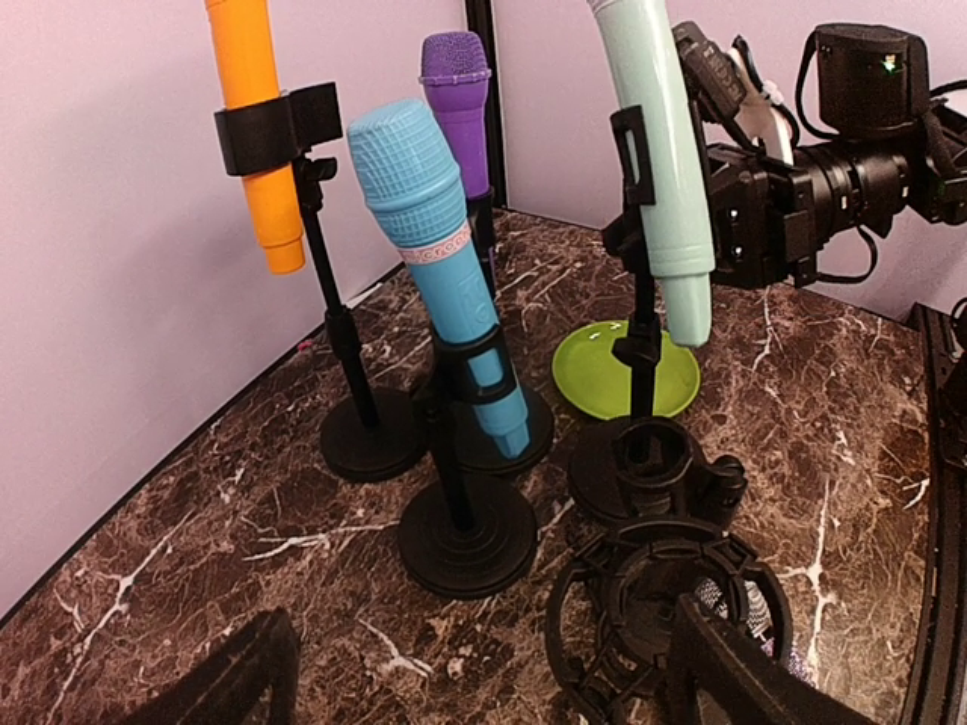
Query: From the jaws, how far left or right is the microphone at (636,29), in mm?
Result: 67 millimetres to the right
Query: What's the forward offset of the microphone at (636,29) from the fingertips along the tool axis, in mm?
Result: ~162 millimetres
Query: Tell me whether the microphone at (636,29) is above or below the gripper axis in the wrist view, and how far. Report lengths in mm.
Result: 144 millimetres up
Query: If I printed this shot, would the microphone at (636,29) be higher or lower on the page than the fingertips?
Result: higher
